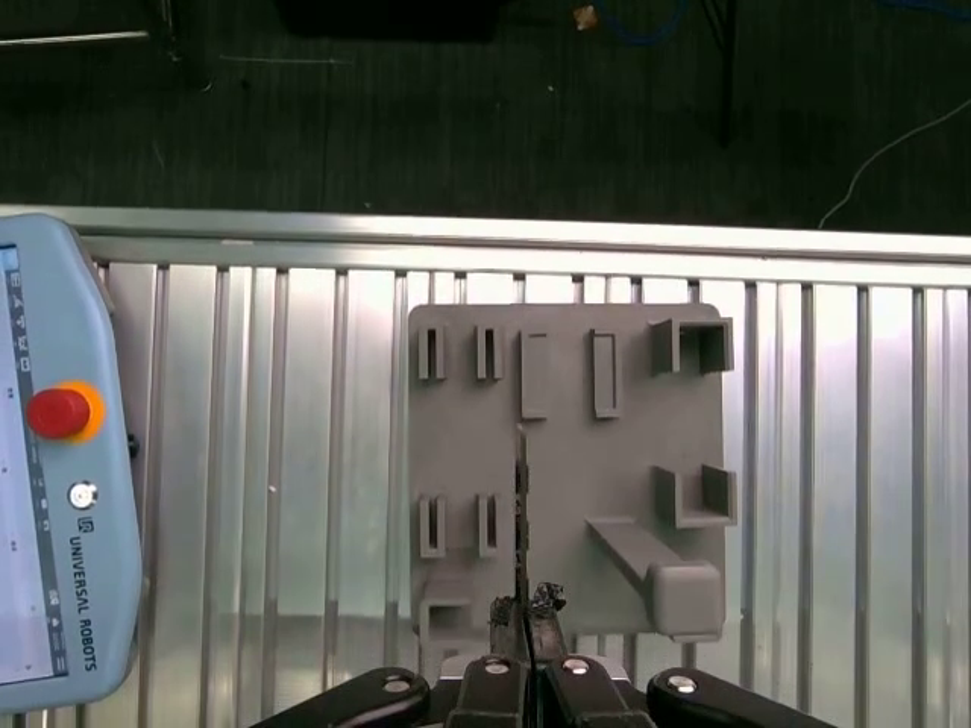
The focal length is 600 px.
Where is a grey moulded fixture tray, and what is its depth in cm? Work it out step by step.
Pixel: (612, 387)
Opposite edges: (569, 305), (576, 633)
Size in pixels = sqrt((576 - 569)^2 + (633 - 305)^2) = 328 px
True size: about 21.5 cm
Depth = focal length * true size / size in pixels = 600 * 21.5 / 328 = 39.3 cm
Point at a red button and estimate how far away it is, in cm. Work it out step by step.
Pixel: (58, 413)
Opposite edges: (58, 389), (58, 439)
Size in pixels = 439 - 389 = 50 px
True size: about 2.8 cm
Depth = focal length * true size / size in pixels = 600 * 2.8 / 50 = 33.6 cm
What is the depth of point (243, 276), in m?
0.398
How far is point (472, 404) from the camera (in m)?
0.393
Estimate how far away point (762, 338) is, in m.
0.407
